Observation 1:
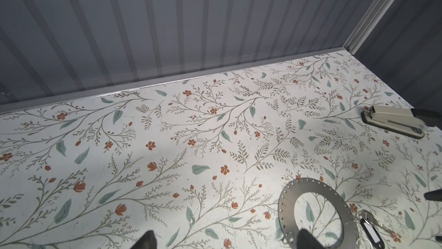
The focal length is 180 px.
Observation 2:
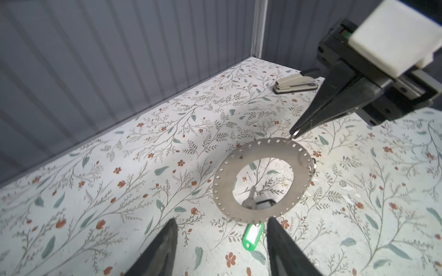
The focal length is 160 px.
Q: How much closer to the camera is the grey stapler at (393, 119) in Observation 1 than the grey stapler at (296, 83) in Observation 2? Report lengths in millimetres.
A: 90 millimeters
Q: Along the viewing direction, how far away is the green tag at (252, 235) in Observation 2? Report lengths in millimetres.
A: Roughly 251 millimeters
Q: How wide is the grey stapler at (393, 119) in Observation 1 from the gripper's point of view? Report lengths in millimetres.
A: Roughly 59 millimeters
